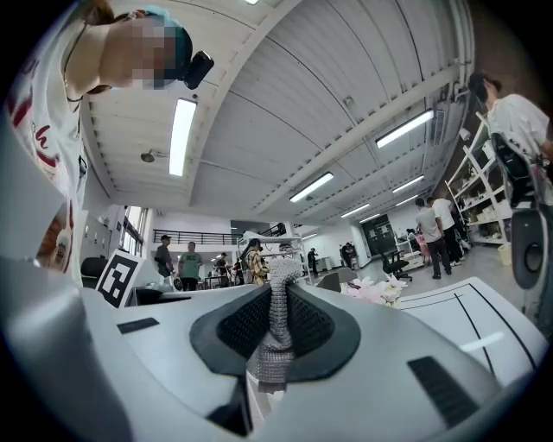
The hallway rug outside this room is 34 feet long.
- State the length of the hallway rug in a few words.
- 34 feet
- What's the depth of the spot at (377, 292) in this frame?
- about 0.24 m
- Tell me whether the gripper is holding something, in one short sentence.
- Yes, the gripper is holding a piece of grey textured fabric.
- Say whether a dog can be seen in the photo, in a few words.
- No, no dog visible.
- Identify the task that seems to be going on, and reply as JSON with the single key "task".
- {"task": "picking up or moving a piece of grey fabric with the gripper"}
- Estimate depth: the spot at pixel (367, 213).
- about 5.13 m
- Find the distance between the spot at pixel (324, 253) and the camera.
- about 5.02 m
